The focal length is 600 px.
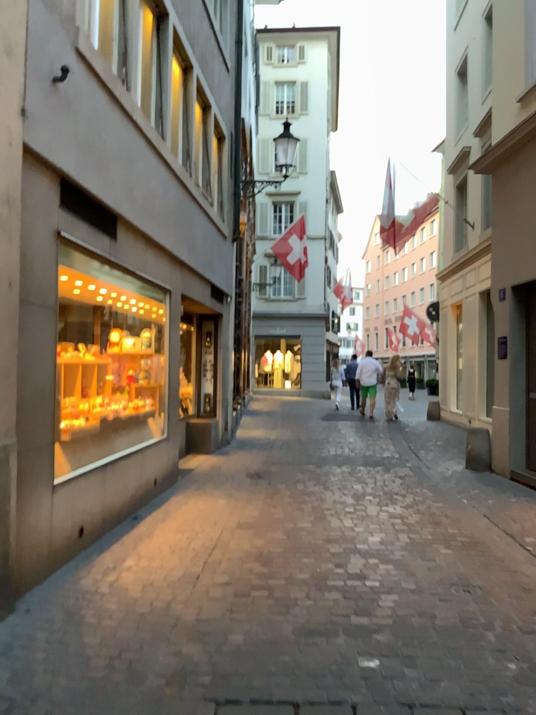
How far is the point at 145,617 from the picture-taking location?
10.5 ft

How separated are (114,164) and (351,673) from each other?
3.87 m

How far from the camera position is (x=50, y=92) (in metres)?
3.59

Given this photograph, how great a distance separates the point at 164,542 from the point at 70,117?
10.0 ft

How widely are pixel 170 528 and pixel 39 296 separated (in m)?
2.34

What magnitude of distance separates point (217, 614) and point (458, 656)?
1.25 metres

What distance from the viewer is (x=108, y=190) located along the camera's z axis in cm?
459

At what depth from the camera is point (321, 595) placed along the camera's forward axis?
11.6 feet

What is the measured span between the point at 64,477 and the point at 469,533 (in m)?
3.16

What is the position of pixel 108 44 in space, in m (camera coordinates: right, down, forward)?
(-1.20, -2.31, 4.53)

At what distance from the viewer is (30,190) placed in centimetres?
331

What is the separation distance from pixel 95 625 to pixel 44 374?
4.46 ft

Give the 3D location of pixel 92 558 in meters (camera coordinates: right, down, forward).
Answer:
(-1.17, 1.40, 4.00)

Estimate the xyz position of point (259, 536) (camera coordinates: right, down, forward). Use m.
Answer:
(-0.06, 1.47, 4.72)

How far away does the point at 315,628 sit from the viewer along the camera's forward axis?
122 inches

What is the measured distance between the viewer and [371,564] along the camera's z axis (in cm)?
408

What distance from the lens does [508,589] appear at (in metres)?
3.69

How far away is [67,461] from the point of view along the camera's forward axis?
417cm
